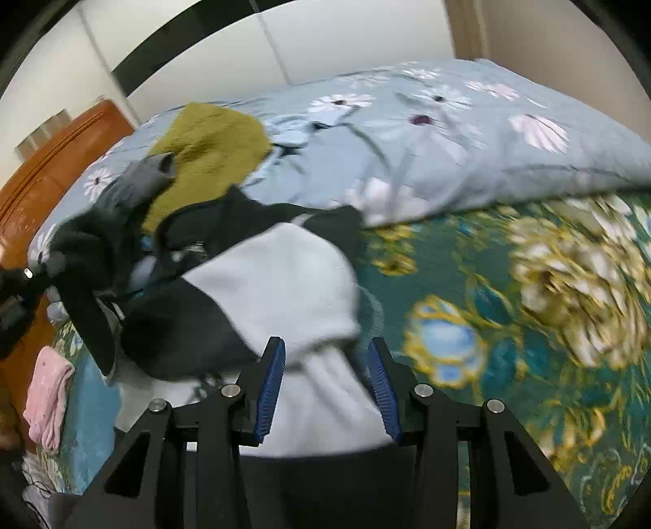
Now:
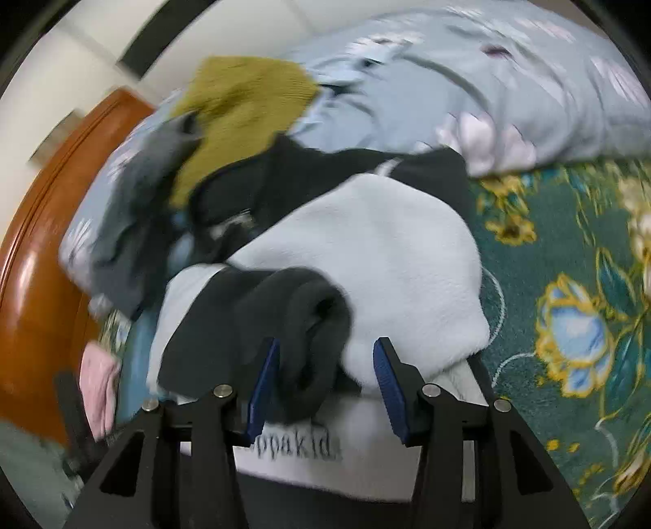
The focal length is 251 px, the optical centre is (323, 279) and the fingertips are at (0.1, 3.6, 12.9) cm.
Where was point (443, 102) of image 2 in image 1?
[358, 167]
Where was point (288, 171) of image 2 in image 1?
[235, 216]
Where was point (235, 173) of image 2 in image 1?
[197, 211]
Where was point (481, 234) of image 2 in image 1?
[368, 268]
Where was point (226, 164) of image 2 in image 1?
[190, 203]
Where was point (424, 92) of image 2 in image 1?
[347, 159]
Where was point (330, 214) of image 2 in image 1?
[256, 249]
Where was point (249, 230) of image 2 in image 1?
[199, 257]
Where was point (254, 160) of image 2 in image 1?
[212, 204]
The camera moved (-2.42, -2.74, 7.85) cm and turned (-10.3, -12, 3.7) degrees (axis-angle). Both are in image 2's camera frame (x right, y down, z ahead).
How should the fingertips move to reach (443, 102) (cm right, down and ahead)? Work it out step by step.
In image 1: (358, 167)
Lens distortion: too large to triangulate
Estimated depth ≈ 17.8 cm
Right of the camera ≈ 11.7 cm
Down from the camera ≈ -17.3 cm
From the fingertips = (right, down, depth) - fingertips = (11.7, -17.3, 17.8) - (0.1, 3.6, 12.9) = (11.6, -20.9, 4.9) cm
Would the fingertips close on that exact spot? no
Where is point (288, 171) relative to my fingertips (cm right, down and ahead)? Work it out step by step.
In image 1: (235, 216)
Lens distortion: small
Without the rotation = (235, 216) rotated by (10.3, 12, -3.7) degrees = (282, 174)
Parallax in x = 282 - 288 = -6 px, too small to triangulate
Estimated depth ≈ 22.4 cm
Right of the camera ≈ -3.4 cm
Down from the camera ≈ -10.4 cm
From the fingertips = (right, down, depth) - fingertips = (-3.4, -10.4, 22.4) - (0.1, 3.6, 12.9) = (-3.5, -14.0, 9.5) cm
Would the fingertips close on that exact spot? no
